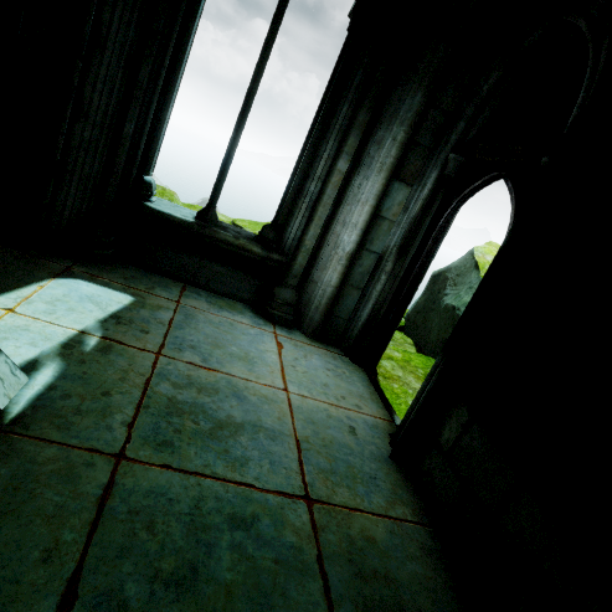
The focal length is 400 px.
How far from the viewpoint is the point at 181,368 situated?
3.07 meters

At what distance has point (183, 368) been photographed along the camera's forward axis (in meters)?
3.07

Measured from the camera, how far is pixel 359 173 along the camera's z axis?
4245mm

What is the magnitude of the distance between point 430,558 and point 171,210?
13.1 feet

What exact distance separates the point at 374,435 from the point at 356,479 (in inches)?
25.8

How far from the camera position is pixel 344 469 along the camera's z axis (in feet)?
9.23

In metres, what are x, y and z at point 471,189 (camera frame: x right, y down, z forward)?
(1.52, -1.09, 3.69)

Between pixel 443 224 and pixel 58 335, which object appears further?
pixel 443 224

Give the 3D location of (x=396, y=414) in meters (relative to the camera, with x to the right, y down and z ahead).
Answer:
(0.84, 1.00, 3.83)

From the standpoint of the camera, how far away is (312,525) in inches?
89.1

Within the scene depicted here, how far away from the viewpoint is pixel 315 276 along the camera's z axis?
4.62 meters

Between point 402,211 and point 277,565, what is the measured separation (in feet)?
11.3

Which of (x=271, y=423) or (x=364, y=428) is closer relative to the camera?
(x=271, y=423)

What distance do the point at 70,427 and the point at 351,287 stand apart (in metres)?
3.16

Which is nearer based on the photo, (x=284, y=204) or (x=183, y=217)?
(x=183, y=217)

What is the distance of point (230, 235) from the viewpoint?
4.56m

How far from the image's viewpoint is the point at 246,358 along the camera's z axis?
3637mm

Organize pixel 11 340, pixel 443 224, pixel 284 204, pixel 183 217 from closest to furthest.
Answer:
pixel 11 340, pixel 443 224, pixel 183 217, pixel 284 204

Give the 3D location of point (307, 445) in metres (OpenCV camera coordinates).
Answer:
(0.00, 0.97, 2.88)

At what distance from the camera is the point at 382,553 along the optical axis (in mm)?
2313

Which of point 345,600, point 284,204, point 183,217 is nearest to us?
point 345,600

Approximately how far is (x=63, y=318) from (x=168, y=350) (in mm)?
821

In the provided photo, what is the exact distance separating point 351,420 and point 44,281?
9.56 ft
